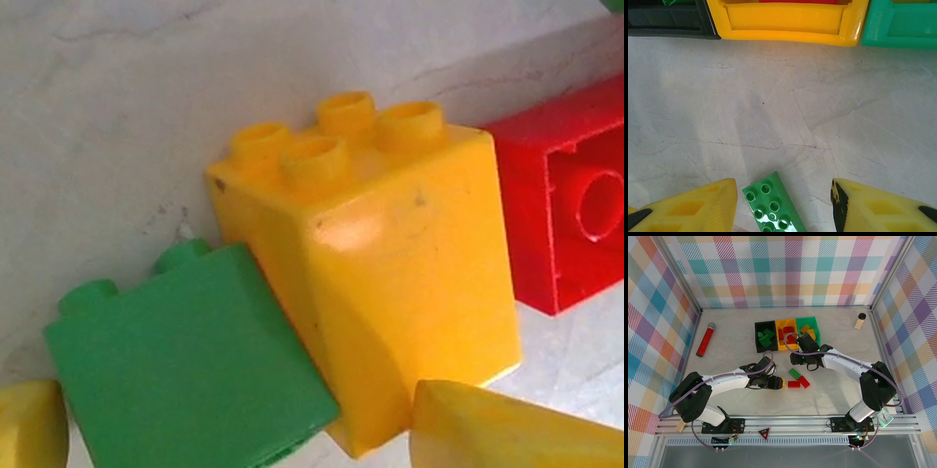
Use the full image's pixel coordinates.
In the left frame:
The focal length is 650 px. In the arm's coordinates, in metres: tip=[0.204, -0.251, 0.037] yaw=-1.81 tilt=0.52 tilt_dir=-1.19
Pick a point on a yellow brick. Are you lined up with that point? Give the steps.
Yellow brick: pixel (375, 267)
Going straight down, the gripper lands at: (238, 415)
Gap right in the picture ~ 0.016 m
Gap up in the picture ~ 0.022 m
Picture right, in the arm's axes = (cos(yaw), sin(yaw)) = (cos(-1.81), sin(-1.81)) = (-0.237, -0.972)
Picture up, in the arm's axes = (-sin(yaw), cos(yaw)) = (0.972, -0.237)
Move = gap right * picture right + gap up * picture up = 0.016 * (-0.237, -0.972) + 0.022 * (0.972, -0.237) = (0.018, -0.021) m
Goal = tip + move = (0.204, -0.251) + (0.018, -0.021) = (0.222, -0.272) m
Distance to move = sqrt(0.018**2 + (-0.021)**2) = 0.028 m
Lined up (within 0.02 m)? 0.028 >= 0.02, so no
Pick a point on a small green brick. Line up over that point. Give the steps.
Small green brick: pixel (184, 392)
Going straight down, the gripper lands at: (238, 415)
Gap right in the picture ~ -0.007 m
Gap up in the picture ~ 0.005 m
Picture right, in the arm's axes = (cos(yaw), sin(yaw)) = (cos(-1.81), sin(-1.81)) = (-0.237, -0.972)
Picture up, in the arm's axes = (-sin(yaw), cos(yaw)) = (0.972, -0.237)
Move = gap right * picture right + gap up * picture up = -0.007 * (-0.237, -0.972) + 0.005 * (0.972, -0.237) = (0.007, 0.006) m
Goal = tip + move = (0.204, -0.251) + (0.007, 0.006) = (0.211, -0.245) m
Distance to move = sqrt(0.007**2 + 0.006**2) = 0.009 m
Lined up already (within 0.02 m)? 0.009 < 0.02, so yes
